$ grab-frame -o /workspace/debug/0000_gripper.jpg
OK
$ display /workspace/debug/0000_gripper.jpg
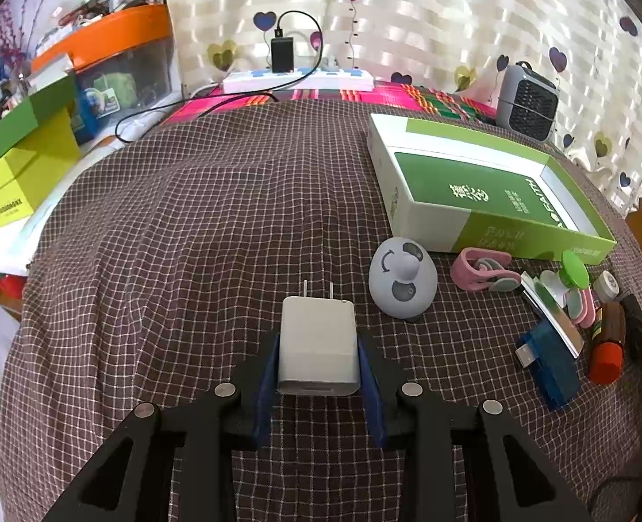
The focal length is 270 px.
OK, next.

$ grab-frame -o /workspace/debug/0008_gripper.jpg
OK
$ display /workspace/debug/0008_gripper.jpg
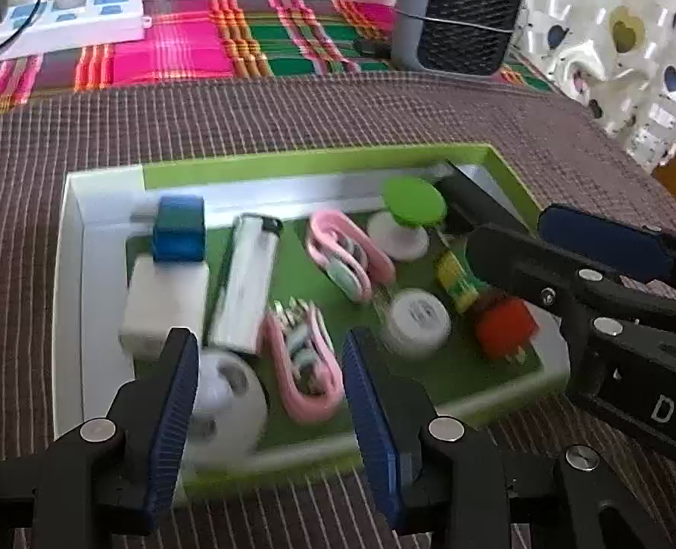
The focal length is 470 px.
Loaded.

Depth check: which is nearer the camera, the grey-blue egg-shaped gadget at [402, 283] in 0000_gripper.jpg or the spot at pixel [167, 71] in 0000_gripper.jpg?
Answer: The grey-blue egg-shaped gadget at [402, 283] in 0000_gripper.jpg.
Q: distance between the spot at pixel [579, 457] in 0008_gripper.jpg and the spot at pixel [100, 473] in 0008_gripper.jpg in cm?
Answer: Approx. 8.5 centimeters.
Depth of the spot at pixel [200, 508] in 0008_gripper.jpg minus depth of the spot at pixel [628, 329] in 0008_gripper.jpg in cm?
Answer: Approx. 6.5 centimeters.
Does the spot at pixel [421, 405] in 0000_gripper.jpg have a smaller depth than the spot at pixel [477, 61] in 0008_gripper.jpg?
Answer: Yes.
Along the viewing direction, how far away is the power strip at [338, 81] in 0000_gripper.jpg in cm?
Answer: Approx. 37.6 centimeters.
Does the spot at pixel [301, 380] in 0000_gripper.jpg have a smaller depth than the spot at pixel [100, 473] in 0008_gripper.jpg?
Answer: No.
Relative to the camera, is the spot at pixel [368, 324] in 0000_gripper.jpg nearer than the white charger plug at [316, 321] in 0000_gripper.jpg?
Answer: No.
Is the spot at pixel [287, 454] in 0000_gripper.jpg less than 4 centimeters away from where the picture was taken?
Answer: No.
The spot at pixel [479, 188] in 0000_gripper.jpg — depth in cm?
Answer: Approx. 21.2 centimeters.
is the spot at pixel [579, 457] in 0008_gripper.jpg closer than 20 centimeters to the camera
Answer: Yes.
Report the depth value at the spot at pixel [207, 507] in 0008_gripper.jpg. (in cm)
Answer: Approx. 15.0 centimeters.
